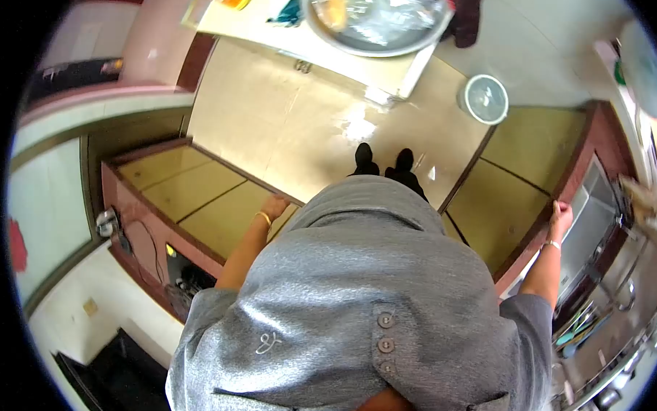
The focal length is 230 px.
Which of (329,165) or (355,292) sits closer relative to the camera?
(355,292)

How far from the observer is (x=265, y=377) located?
119mm

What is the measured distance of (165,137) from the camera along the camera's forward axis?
132.8 centimetres

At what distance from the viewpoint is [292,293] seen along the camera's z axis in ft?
0.562

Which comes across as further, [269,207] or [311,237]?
[269,207]

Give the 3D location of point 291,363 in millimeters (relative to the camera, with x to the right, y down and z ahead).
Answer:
(-28, 108, 125)

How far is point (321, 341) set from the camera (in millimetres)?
136

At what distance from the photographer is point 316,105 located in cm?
120.4

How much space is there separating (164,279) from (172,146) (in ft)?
3.243

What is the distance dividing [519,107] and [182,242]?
160.7 centimetres

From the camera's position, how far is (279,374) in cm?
12.2

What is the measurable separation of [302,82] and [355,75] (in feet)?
2.545

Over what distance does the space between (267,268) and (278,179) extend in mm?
1292

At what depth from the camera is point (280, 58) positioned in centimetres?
115.7

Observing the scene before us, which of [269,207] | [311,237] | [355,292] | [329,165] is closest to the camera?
[355,292]

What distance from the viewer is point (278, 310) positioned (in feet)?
0.530

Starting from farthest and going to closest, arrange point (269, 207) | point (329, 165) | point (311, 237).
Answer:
point (329, 165)
point (269, 207)
point (311, 237)

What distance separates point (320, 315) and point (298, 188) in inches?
51.11

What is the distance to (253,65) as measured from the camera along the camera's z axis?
121.8cm

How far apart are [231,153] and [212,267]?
1.013 meters

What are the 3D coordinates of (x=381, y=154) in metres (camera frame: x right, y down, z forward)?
(0.300, -0.293, 1.237)

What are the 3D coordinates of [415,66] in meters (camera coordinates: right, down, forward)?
(0.179, -0.303, 0.391)
